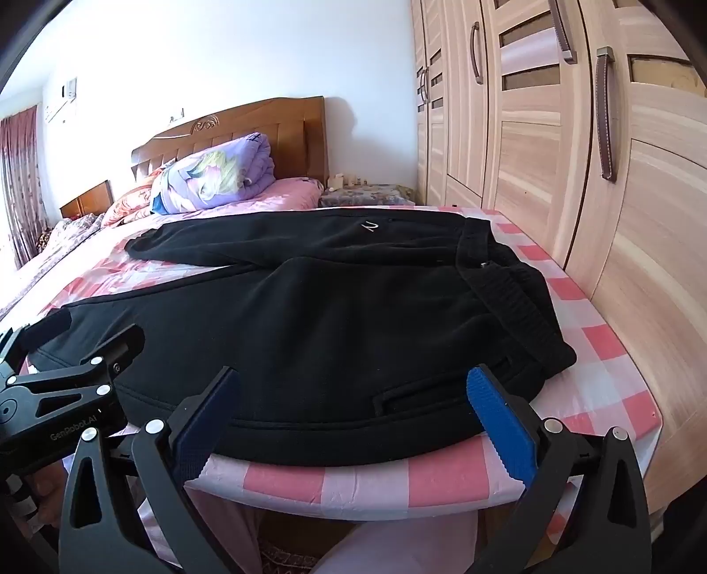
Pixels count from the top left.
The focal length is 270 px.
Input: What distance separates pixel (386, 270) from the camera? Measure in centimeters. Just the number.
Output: 35.0
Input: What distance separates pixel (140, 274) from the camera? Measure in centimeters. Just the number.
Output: 43.1
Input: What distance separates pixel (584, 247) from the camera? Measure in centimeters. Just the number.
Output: 28.9
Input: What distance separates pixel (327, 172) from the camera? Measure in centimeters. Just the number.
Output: 173.6
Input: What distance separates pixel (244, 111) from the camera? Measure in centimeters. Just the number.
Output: 148.5
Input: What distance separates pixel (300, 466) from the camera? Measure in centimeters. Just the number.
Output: 16.8
